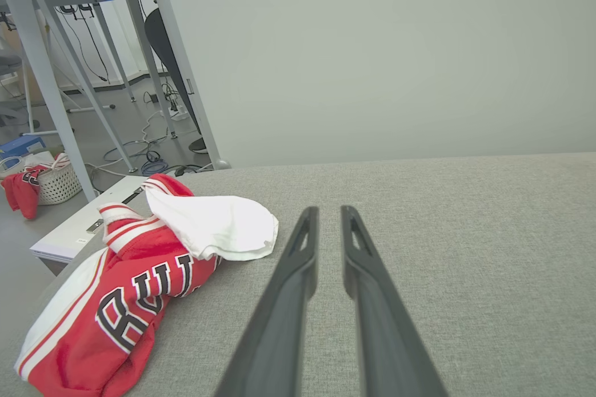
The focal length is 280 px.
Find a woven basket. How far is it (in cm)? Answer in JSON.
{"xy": [59, 183], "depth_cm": 106.2}
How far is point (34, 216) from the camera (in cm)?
104.3
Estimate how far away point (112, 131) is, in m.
1.18
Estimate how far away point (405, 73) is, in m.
0.58
